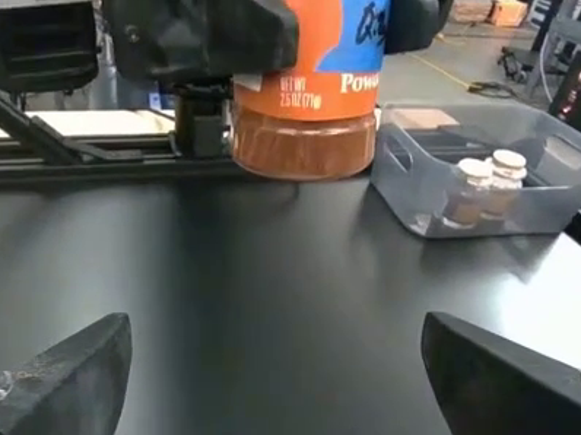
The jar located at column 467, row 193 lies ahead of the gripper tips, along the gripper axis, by 13 inches.
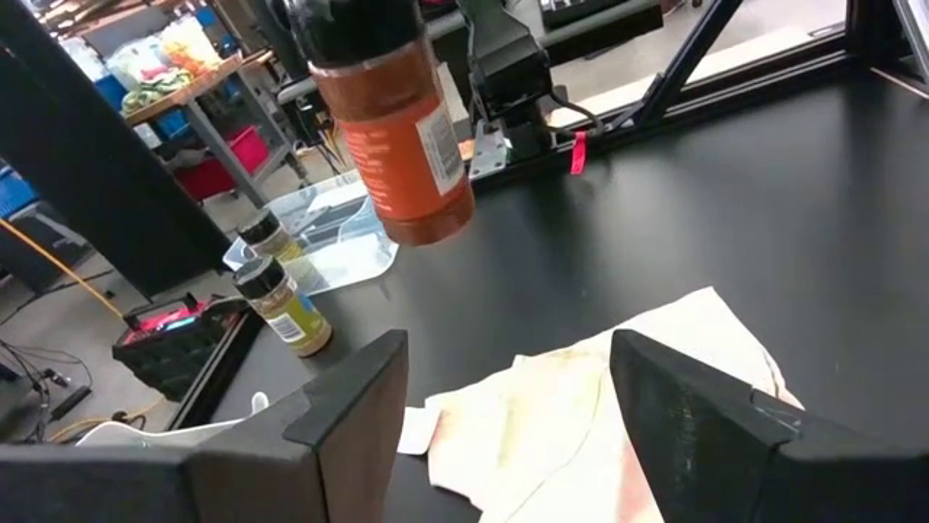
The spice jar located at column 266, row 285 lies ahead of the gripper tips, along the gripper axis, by 12 inches.
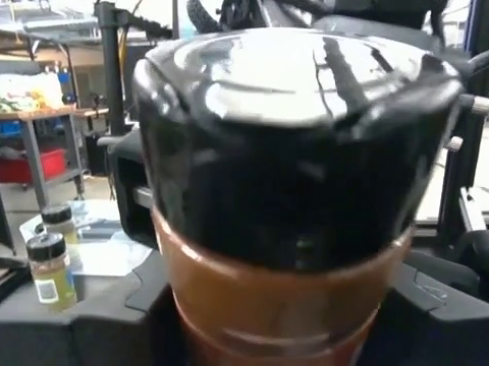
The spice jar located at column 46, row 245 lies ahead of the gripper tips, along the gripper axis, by 11 inches.
